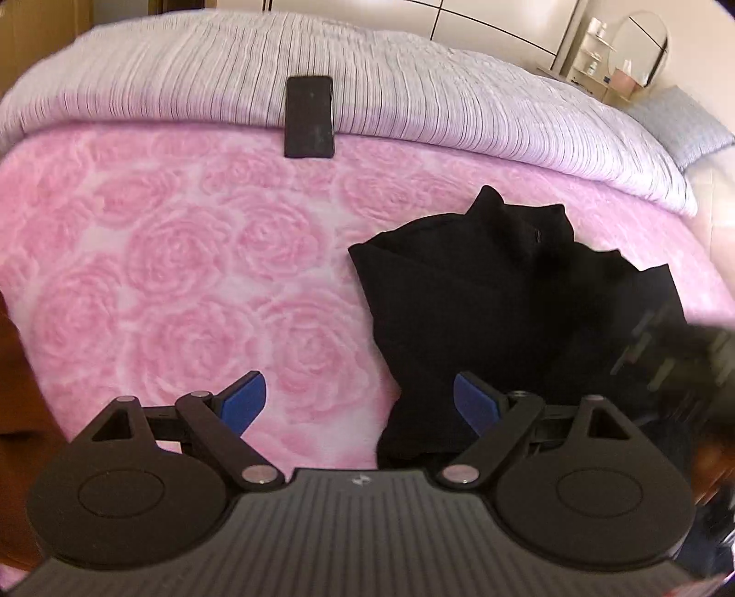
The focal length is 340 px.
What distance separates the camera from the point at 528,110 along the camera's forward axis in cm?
57.9

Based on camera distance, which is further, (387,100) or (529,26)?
(529,26)

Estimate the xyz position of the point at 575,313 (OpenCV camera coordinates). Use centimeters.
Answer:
(26.3, 2.3, 36.0)

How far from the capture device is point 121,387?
222 mm

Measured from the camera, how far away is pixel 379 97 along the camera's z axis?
1.655 feet

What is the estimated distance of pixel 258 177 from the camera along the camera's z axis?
42.3 cm

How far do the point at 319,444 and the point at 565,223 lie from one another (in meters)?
0.464

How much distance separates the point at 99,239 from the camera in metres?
0.307

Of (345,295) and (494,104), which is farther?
(494,104)

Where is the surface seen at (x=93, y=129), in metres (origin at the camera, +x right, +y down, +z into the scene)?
(-0.486, -0.301, 0.422)

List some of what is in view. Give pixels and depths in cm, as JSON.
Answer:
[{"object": "pink rose-patterned blanket", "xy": [183, 275], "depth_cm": 30.9}, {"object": "black phone", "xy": [308, 117], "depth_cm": 48.1}, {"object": "black sweater", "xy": [496, 312], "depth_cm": 34.4}, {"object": "striped white duvet", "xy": [413, 82], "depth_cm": 52.5}]

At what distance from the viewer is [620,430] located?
6.6 centimetres

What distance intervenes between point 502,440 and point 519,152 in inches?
26.44

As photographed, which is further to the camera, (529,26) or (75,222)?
(529,26)

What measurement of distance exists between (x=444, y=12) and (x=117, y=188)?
184.5 centimetres

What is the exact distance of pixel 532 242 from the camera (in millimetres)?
410

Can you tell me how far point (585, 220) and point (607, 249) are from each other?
77mm

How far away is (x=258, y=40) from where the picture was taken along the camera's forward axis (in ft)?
1.572
